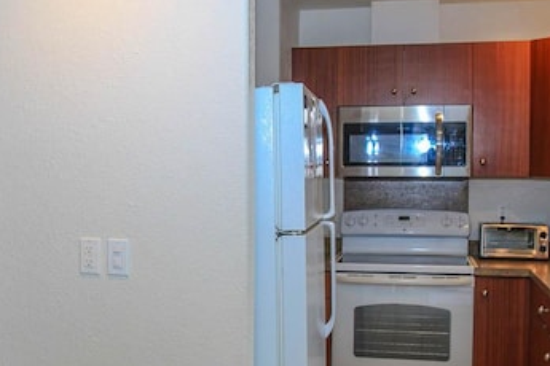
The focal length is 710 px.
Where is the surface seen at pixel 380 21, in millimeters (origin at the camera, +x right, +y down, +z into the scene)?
(628, -971, 4396)

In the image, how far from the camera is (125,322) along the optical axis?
7.01ft

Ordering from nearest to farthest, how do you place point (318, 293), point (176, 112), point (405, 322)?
1. point (176, 112)
2. point (318, 293)
3. point (405, 322)

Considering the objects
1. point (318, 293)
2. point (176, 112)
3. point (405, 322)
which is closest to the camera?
point (176, 112)

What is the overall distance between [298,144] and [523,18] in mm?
2719

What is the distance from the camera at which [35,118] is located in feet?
7.20

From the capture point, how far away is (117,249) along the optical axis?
7.00 feet

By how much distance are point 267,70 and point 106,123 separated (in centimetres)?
184

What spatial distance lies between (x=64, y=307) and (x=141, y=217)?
393 millimetres

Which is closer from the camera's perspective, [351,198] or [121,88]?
[121,88]

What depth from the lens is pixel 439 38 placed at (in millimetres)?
4463

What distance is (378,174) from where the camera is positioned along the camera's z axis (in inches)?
163

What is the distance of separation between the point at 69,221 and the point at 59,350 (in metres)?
0.41

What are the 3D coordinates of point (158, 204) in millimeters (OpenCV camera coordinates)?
(-345, 64, 2096)

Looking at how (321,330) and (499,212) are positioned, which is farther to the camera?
(499,212)

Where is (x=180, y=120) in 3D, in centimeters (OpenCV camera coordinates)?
(-27, -18, 208)

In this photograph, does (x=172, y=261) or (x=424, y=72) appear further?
(x=424, y=72)

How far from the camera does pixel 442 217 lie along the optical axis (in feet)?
14.1

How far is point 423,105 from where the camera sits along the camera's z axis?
4.15 m

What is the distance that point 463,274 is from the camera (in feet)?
12.5

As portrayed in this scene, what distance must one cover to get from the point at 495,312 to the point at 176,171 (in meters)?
2.37

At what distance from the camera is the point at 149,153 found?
210cm

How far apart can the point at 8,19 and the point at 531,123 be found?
295 cm
